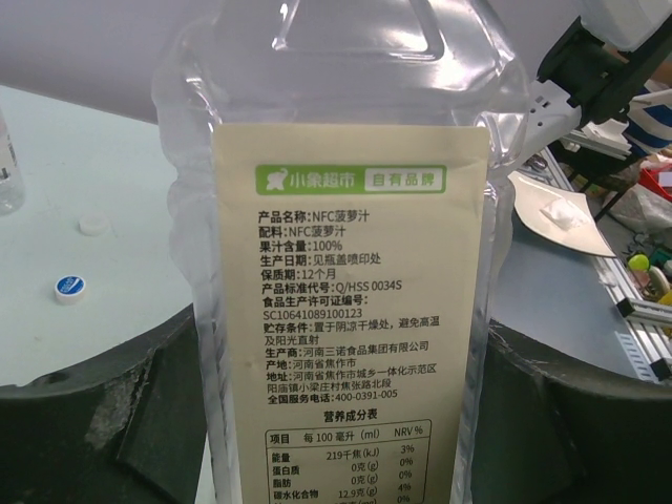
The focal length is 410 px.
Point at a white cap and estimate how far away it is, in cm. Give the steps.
Position in the image: (70, 288)
Opposite edges: (70, 276), (70, 303)
Apparent size = 303 - 276 = 27 px
Physical size ≈ 3.0 cm
Distance from the camera = focal length × physical size / apparent size = 410 × 3.0 / 27 = 45.6 cm
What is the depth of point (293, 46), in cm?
8.4
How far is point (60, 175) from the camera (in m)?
0.55
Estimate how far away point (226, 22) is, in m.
0.08
